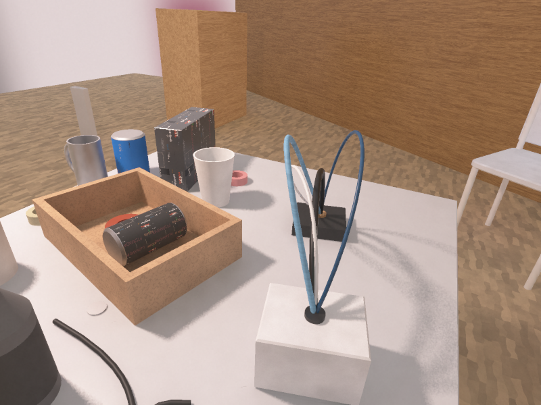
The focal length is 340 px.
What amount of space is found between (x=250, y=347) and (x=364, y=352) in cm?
15.2

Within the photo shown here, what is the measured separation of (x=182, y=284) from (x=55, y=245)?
25.8 centimetres

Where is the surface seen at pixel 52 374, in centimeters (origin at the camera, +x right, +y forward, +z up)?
(-22.7, 35.5, -17.9)

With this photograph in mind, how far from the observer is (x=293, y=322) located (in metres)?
0.36

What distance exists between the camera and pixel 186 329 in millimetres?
447

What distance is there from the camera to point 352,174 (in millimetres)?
2519

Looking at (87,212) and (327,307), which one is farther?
(87,212)

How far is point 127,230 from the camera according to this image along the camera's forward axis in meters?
0.53

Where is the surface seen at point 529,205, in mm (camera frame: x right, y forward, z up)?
(1668, 2199, -20)

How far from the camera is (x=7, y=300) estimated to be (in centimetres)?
30.6

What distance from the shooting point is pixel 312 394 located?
370 millimetres

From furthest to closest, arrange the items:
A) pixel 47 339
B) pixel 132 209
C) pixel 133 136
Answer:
pixel 133 136, pixel 132 209, pixel 47 339

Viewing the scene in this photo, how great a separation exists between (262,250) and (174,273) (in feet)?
0.58

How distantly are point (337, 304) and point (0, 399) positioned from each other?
0.34 m

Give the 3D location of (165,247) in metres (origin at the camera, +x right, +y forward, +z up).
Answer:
(-0.183, 0.596, -0.078)

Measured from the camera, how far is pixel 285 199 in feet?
2.55

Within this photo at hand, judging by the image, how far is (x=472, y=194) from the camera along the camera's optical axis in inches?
90.68

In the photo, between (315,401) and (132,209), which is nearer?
(315,401)

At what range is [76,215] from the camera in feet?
2.08

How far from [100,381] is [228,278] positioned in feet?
0.71

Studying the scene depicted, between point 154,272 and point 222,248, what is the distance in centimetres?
12.1

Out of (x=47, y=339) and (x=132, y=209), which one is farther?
(x=132, y=209)

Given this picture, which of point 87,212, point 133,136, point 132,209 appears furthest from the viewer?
point 133,136
